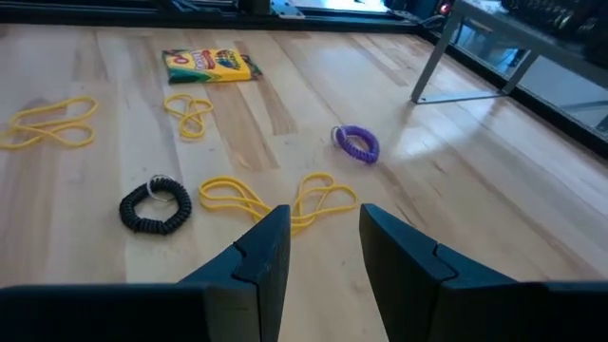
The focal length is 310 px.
[request] As the camera sees it, on which side, left or right, is the purple coil @ (343, 132) free to be touched without a sideways swipe also catching the black coil @ (140, 224)?
[reply] right
[request] Would the black coil @ (140, 224) need a longer hook than the purple coil @ (343, 132) to pull it in to the camera?
[reply] no
[request] In image pixels, stepping by dx = x of the purple coil @ (343, 132) minus x of the black coil @ (140, 224) moves you which way, right or left?
[reply] right
[request] If the yellow-and-green crayon box @ (205, 66) were dragged vertically to the bottom of the photo, would the bottom-right quarter contain it?
[reply] no
[request] Is more or less of the yellow-and-green crayon box @ (205, 66) found on the photo's right half than on its left half?
[reply] less
